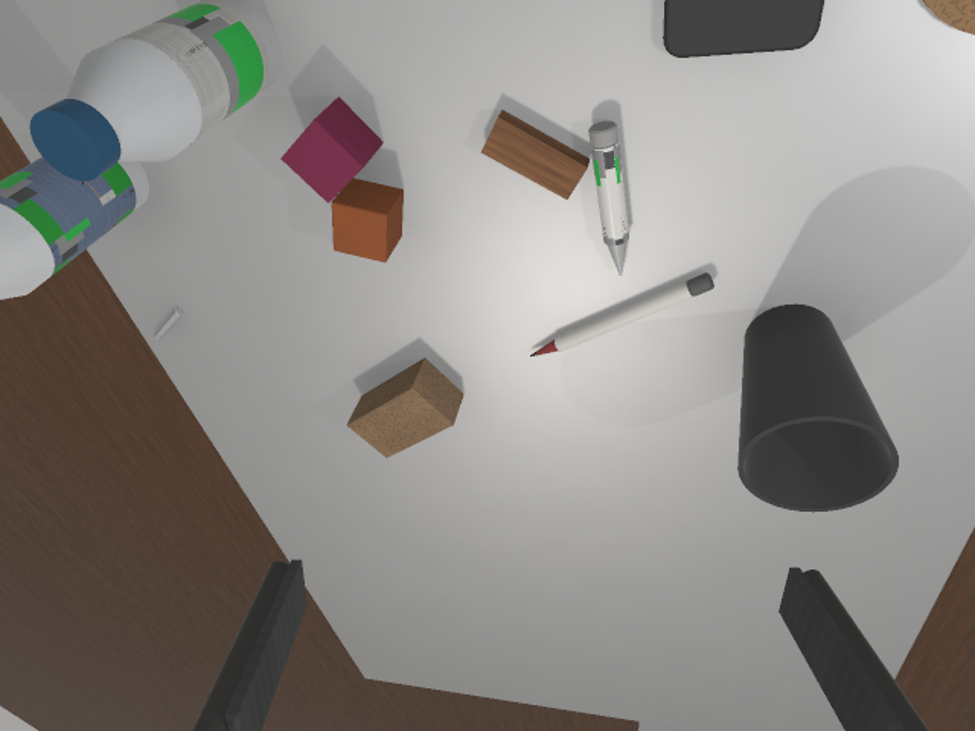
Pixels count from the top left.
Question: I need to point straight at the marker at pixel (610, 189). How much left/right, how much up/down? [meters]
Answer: right 0.058; up 0.027

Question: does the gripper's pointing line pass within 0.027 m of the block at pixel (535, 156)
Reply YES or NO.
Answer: NO

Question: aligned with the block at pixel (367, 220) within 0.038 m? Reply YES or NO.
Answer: NO

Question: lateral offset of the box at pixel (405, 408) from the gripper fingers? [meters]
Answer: left 0.074

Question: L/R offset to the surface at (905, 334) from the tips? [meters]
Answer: right 0.249

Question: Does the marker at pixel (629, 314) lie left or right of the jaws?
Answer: right

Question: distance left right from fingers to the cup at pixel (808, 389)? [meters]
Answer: right 0.156

